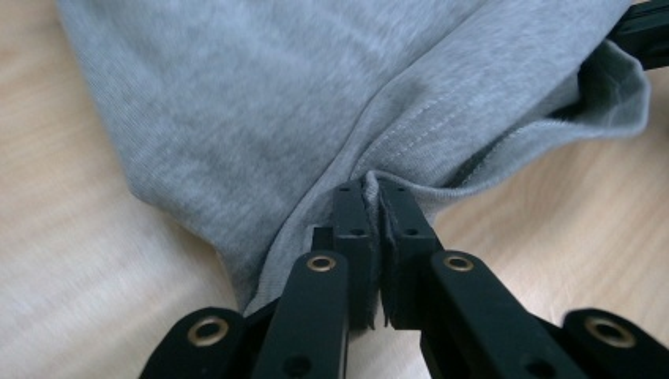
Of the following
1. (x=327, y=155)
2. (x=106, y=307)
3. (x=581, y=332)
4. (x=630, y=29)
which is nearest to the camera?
(x=581, y=332)

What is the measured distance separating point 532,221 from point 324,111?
0.097 meters

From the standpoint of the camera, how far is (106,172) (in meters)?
0.113

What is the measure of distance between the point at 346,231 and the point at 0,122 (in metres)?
0.123

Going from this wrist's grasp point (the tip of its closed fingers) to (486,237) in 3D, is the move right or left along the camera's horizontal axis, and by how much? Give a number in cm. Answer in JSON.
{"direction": "right", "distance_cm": 5.0}

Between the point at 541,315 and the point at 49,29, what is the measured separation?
0.218 meters

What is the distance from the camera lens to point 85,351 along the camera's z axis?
0.297ft

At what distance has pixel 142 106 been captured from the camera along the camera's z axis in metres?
0.111

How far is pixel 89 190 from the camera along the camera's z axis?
0.359ft

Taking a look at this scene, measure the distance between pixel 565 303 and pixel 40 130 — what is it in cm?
19.8

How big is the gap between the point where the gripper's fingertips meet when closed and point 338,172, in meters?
0.016

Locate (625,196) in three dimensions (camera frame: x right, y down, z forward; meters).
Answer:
(0.138, 0.003, 0.161)

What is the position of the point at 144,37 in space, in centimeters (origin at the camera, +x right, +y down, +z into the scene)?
(-7.2, -5.8, 12.9)

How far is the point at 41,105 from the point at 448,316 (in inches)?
5.76

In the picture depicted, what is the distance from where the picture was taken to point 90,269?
10.0 cm

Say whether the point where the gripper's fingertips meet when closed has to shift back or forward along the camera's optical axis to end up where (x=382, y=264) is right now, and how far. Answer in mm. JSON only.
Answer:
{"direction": "back", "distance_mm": 28}

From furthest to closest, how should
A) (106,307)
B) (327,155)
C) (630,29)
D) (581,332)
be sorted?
1. (630,29)
2. (327,155)
3. (106,307)
4. (581,332)

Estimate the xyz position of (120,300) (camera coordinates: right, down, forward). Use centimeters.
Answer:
(-6.1, 3.2, 9.7)

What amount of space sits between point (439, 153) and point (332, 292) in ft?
0.218

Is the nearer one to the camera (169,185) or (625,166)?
(169,185)

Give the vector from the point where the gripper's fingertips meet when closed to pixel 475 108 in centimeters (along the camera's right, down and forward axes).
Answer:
(4.1, -3.7, 0.9)

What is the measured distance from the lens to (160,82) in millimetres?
125

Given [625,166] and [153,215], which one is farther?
[625,166]

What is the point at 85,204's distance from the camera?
10.7cm

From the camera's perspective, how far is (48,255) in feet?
0.324

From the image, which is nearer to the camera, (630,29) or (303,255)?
(303,255)

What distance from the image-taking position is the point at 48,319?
92mm
